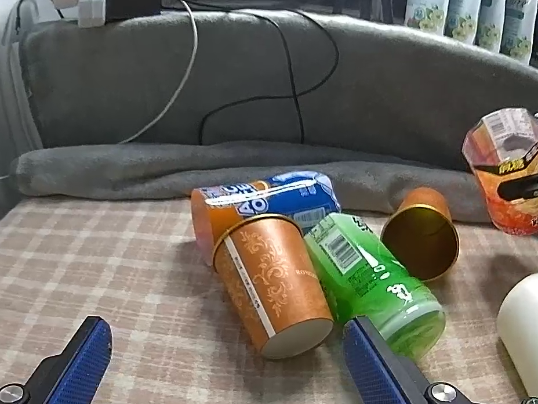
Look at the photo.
(1) If the camera had to face the green cup @ (364,280) squarely, which way would it rotate, left or right?
Solution: right
(2) Which way should a virtual pan shift the view, right or left, so that the green cup @ (364,280) drifts toward the centre?
Solution: right
